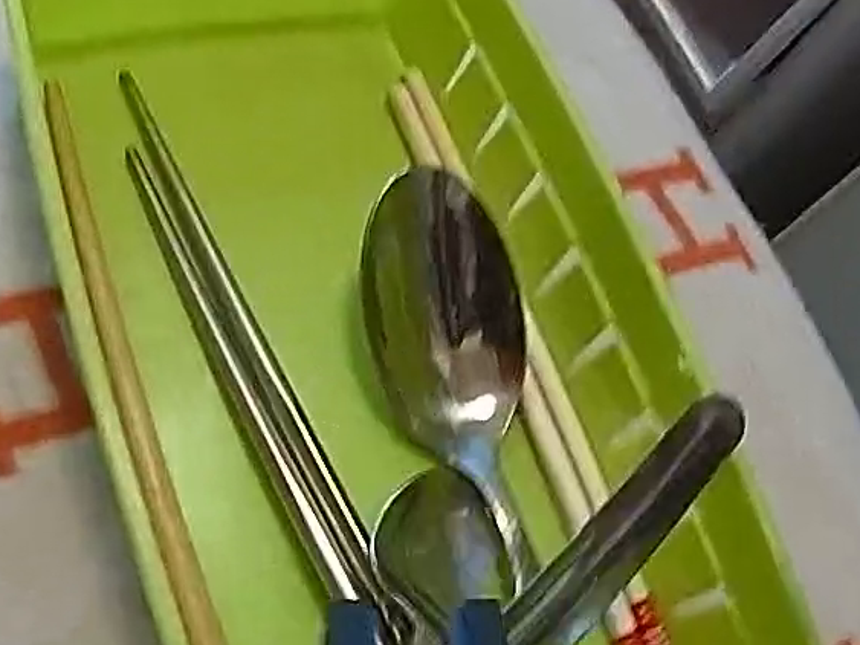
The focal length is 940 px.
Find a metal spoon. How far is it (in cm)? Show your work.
Pixel: (440, 292)
Edges: (385, 392), (525, 362)
Size in the image = sqrt((525 - 385)^2 + (392 - 362)^2) = 143 px
Real size: about 3.3 cm
Depth = focal length * real size / size in the image = 940 * 3.3 / 143 = 21.7 cm
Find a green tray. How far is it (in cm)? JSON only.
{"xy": [261, 9], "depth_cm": 23.7}
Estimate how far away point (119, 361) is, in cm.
18.9
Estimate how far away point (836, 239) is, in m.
0.597
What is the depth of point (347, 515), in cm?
19.4
